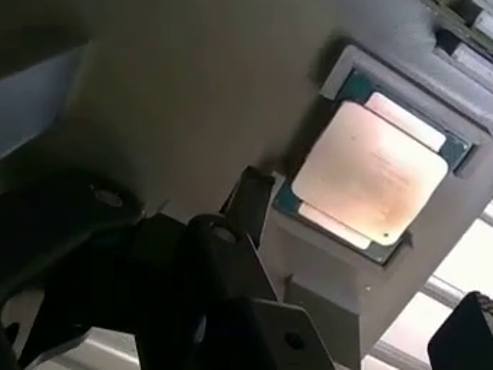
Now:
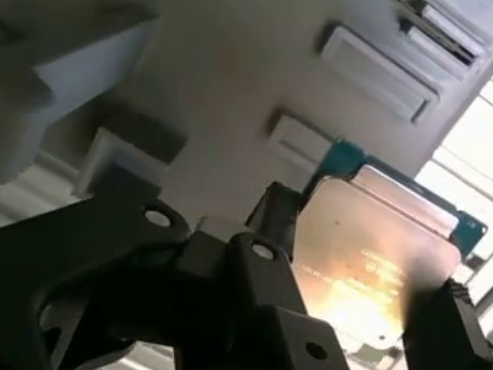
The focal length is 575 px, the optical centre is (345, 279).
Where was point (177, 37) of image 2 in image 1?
[121, 64]
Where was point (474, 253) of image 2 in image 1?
out of view
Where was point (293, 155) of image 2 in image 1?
[290, 222]
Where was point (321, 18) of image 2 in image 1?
[323, 34]
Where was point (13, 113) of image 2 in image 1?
out of view
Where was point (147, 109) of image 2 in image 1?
[88, 164]
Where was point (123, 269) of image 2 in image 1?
on the gripper
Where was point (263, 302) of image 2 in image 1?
on the gripper
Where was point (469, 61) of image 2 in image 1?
out of view
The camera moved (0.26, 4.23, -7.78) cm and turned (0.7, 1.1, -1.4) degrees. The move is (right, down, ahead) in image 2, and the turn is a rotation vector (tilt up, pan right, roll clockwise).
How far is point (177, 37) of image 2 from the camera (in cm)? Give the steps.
Same point in image 1: (121, 64)
Lens distortion: small
With the camera's turn undone = (121, 64) rotated by (-0.7, -1.1, 1.4) degrees = (115, 65)
Parallax in x = 115 - 177 = -62 px
Pixels from centre = 115 - 345 = -230 px
Depth = (focal length * move right - pixels from centre * move ahead) / parallax = (575 * 0.26 - (-230) * (-7.78)) / (-62) = (149.5 - 1789.4) / (-62) = -1639.9 / (-62) = 26.5 cm
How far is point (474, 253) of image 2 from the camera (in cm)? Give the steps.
Same point in image 1: out of view, so can't triangulate
Estimated depth ~ 33.1 cm
